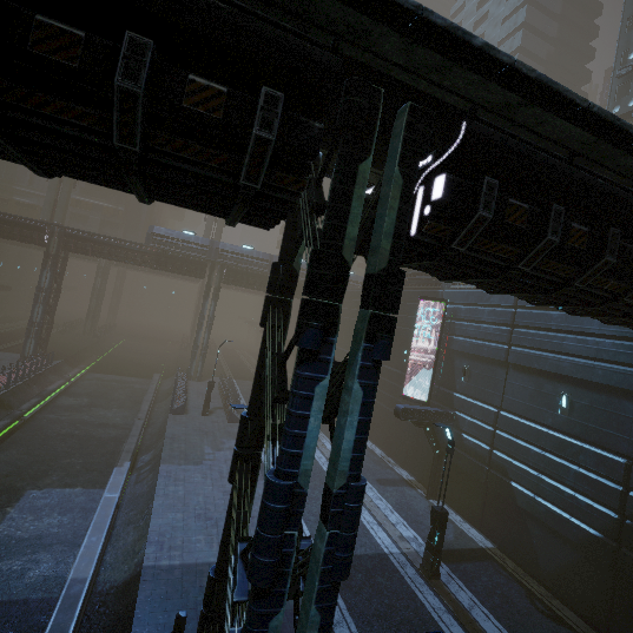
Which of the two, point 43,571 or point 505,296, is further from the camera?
point 505,296

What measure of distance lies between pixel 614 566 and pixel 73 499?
21313mm

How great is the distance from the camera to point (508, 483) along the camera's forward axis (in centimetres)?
1703

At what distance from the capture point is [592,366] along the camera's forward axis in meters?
14.2

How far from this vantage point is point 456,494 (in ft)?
66.4

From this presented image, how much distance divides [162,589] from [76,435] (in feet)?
51.5

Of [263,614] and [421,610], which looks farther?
[421,610]

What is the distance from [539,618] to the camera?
518 inches

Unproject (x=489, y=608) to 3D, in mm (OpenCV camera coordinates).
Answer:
(6059, 10103, 13228)

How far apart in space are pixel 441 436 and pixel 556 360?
7.73m

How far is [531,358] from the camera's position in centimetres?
1692

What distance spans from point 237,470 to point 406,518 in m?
14.5

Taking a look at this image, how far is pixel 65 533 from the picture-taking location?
15.3m

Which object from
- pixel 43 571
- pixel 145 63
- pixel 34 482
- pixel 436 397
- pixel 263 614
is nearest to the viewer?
pixel 145 63

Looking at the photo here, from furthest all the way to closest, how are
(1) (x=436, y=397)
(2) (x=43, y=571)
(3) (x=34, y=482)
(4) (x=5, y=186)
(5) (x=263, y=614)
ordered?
1. (4) (x=5, y=186)
2. (1) (x=436, y=397)
3. (3) (x=34, y=482)
4. (2) (x=43, y=571)
5. (5) (x=263, y=614)

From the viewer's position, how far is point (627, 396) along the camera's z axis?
13115mm

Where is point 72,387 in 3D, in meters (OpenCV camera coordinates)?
(-20.36, 5.86, 33.29)

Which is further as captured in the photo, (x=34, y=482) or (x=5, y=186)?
(x=5, y=186)

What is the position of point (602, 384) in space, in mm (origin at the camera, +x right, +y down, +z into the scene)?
(10904, 2579, 13827)

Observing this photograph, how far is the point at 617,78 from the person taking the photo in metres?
29.3

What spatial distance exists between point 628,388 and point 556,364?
9.50 ft

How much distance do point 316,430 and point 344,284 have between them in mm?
1951

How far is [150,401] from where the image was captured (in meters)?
30.8
